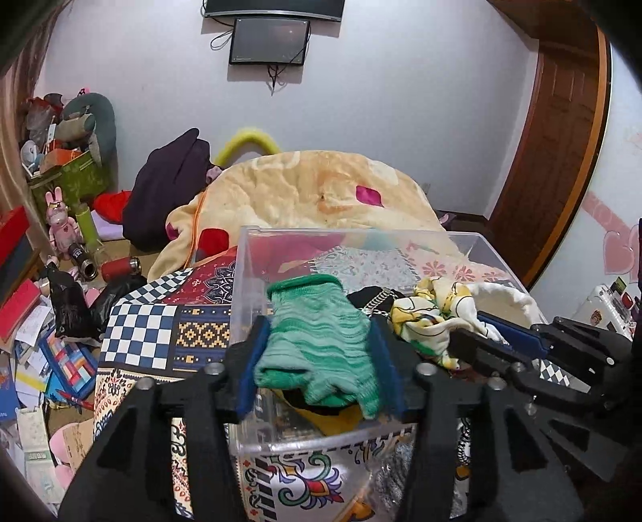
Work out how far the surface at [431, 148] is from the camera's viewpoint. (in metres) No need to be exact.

1.5 m

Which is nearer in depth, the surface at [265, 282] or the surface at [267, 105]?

the surface at [265, 282]

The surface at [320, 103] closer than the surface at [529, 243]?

yep

